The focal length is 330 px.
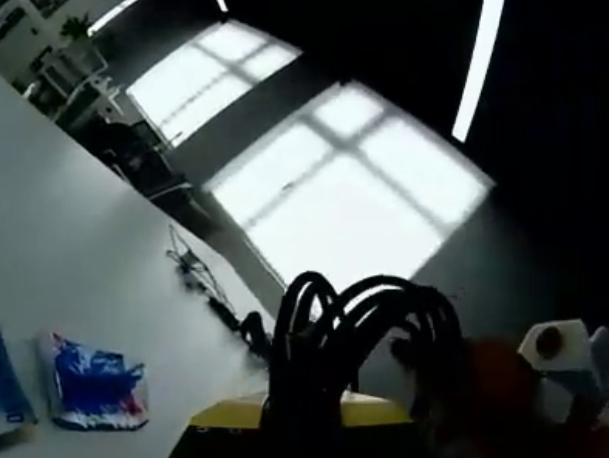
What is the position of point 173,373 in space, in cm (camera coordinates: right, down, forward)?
(-20.7, 22.6, 45.3)

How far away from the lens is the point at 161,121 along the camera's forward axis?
3194 millimetres

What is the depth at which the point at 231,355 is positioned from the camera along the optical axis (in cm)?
74.9

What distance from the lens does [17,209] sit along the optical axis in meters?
0.348

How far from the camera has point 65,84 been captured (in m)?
2.170

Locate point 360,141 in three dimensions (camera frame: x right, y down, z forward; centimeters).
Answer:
(47.0, -73.0, 264.0)

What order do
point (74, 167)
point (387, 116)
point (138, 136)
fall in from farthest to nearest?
1. point (387, 116)
2. point (138, 136)
3. point (74, 167)

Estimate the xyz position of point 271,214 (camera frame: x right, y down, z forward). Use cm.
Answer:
(-25.6, -11.5, 253.5)

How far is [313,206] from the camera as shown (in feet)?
8.179

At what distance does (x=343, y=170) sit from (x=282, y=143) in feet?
2.055

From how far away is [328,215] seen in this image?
2.438 meters

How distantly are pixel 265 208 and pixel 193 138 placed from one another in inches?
43.59

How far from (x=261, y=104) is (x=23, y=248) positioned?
291.2 cm

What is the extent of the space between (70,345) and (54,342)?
40 mm

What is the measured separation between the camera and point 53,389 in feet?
0.658

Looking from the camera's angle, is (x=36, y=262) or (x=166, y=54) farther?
(x=166, y=54)

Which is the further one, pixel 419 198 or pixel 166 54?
pixel 166 54

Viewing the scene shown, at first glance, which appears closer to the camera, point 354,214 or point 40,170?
point 40,170

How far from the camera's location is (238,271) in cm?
234.5

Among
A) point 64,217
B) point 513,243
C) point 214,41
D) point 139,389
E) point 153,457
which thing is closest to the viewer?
point 153,457

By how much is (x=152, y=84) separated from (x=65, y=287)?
3.957 meters

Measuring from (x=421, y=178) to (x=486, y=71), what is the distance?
3.362 feet

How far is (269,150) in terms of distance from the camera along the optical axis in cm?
278.2
